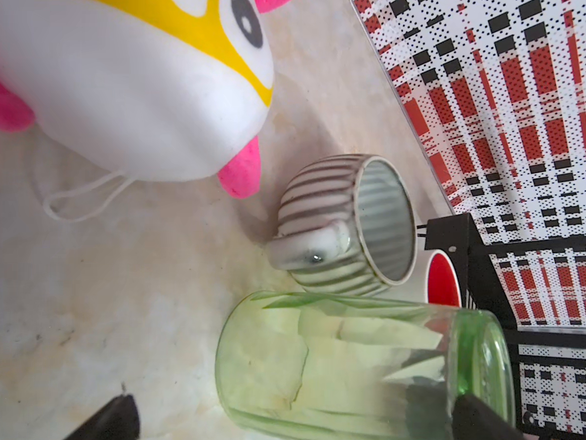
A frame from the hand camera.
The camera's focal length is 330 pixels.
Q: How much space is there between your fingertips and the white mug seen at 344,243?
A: 110 mm away.
